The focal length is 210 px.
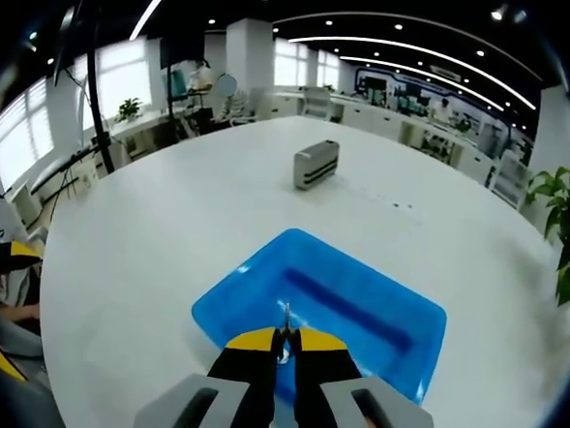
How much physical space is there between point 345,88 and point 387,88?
1943mm

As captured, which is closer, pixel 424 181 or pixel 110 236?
pixel 110 236

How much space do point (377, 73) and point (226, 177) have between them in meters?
6.465

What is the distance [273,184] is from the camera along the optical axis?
371 mm

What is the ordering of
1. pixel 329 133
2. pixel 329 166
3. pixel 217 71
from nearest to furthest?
pixel 329 166 < pixel 329 133 < pixel 217 71

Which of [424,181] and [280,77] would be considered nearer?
[424,181]

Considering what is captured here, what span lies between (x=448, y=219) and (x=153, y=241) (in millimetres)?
516

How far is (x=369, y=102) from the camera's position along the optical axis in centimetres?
433.2

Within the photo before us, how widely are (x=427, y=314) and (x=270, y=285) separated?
0.489 ft

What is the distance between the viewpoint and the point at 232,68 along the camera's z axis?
10.221 ft

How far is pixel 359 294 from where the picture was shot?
0.165 m

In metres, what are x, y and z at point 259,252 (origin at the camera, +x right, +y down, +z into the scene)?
(-0.021, 0.032, 0.171)

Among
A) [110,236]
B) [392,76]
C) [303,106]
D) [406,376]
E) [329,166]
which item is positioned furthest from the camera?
[392,76]

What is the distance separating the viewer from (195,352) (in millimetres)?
135

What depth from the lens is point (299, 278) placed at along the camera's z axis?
201 mm

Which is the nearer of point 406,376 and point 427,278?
point 406,376

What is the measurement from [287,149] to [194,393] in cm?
54.4

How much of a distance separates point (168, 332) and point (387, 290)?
0.660 ft

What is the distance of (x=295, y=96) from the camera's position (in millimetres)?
2759

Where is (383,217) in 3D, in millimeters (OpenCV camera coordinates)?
(159, 3, 303)

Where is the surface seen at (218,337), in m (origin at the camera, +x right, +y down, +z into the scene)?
(-0.043, 0.077, 0.107)

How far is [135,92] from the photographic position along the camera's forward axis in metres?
2.607

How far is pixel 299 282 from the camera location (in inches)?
7.85
